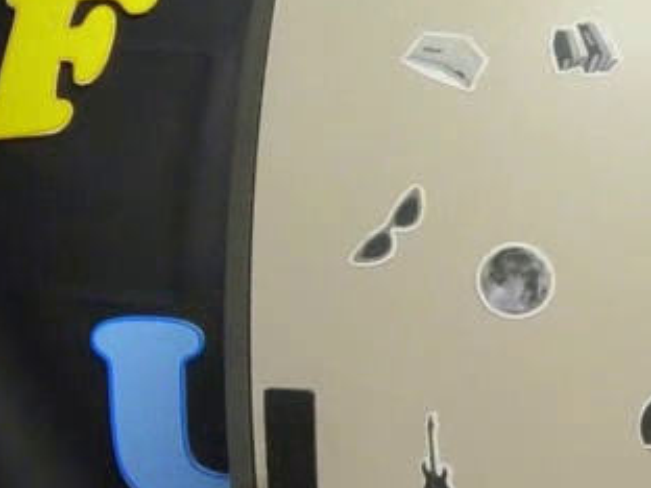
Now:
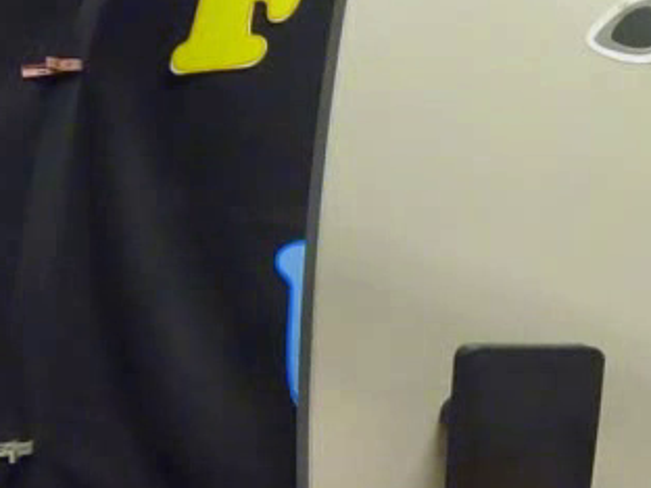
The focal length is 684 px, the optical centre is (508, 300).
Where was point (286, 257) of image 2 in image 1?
[103, 335]
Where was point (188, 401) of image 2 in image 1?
[14, 487]
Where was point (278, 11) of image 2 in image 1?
[85, 73]
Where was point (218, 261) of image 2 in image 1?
[27, 340]
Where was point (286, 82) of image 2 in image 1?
[88, 146]
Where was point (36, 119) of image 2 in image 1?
out of view
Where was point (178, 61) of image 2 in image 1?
out of view
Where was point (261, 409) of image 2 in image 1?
out of view
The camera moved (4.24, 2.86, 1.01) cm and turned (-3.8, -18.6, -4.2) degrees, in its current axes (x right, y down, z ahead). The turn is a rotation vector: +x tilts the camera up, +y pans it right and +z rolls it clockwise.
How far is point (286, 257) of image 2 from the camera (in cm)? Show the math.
Match in image 1: (103, 335)
Lens distortion: too large to triangulate
Depth by eye ~ 89.5 cm
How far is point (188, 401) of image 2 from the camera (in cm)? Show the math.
Match in image 1: (14, 487)
Lens distortion: too large to triangulate
Depth by eye ~ 91.6 cm
